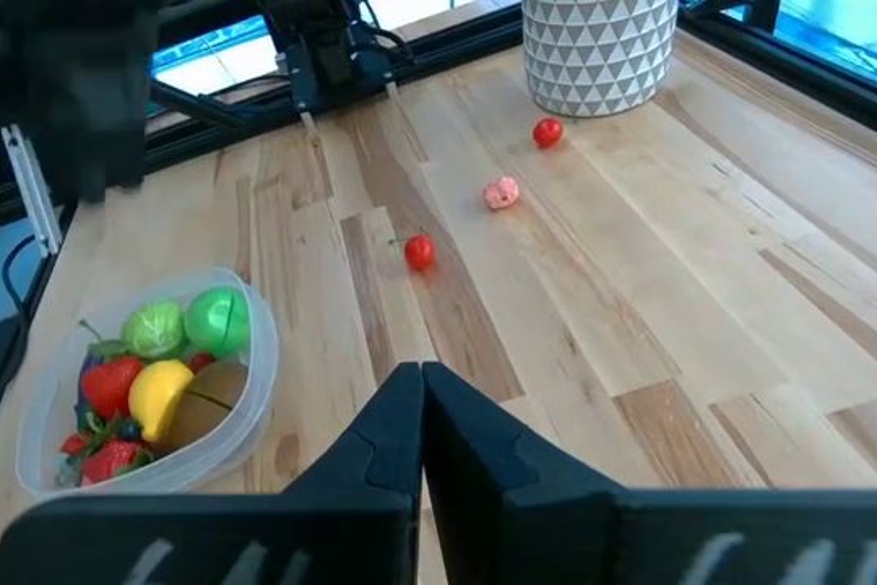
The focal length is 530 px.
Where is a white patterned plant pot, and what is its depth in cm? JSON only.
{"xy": [598, 41], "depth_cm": 44.8}
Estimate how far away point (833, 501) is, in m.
0.04
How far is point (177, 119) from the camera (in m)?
0.74
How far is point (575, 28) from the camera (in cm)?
44.7
